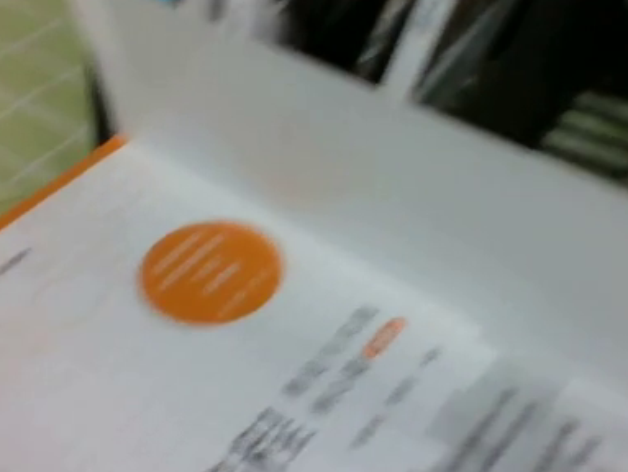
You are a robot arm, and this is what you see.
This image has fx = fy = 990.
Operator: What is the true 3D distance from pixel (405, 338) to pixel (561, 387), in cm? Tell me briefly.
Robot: A string stretched from pixel (405, 338) to pixel (561, 387) would measure 5.2 cm.
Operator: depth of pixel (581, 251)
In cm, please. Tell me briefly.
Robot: The camera is separated from pixel (581, 251) by 27.6 cm.
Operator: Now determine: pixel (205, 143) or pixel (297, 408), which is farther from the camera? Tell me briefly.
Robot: As for pixel (205, 143) and pixel (297, 408), the farther away is pixel (205, 143).
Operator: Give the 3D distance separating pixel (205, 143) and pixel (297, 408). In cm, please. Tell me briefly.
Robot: The straight-line distance between pixel (205, 143) and pixel (297, 408) is 10.7 cm.
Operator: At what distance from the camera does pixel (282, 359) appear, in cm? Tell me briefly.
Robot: In this image, the depth of pixel (282, 359) is roughly 31.6 cm.
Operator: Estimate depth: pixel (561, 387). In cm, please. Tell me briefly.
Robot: The distance from the camera to pixel (561, 387) is 31.0 cm.
